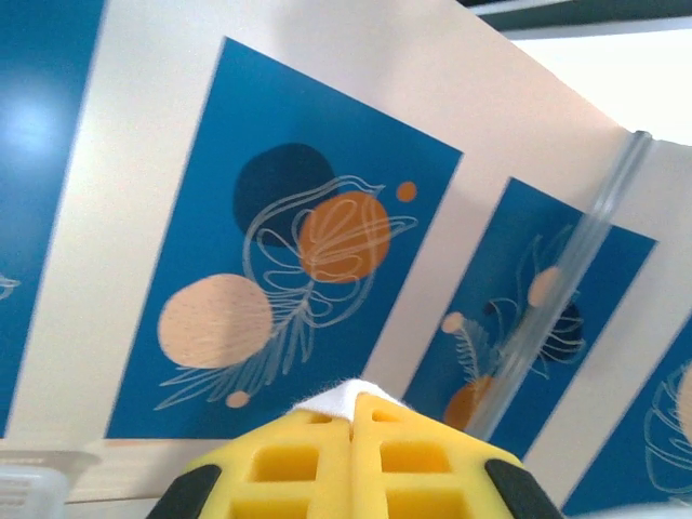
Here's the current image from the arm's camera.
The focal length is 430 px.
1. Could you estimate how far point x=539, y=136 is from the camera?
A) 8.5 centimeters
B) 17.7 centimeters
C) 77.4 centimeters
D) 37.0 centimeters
C)
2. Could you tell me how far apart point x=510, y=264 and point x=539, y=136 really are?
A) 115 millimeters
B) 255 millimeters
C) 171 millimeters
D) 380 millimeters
B)
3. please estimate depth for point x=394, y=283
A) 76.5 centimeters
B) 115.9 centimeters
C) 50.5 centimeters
A)
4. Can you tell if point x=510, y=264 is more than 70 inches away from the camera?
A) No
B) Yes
A)
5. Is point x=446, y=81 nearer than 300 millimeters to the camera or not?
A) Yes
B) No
B)
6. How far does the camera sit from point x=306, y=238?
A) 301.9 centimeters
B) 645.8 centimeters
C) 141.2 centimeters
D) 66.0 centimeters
D)
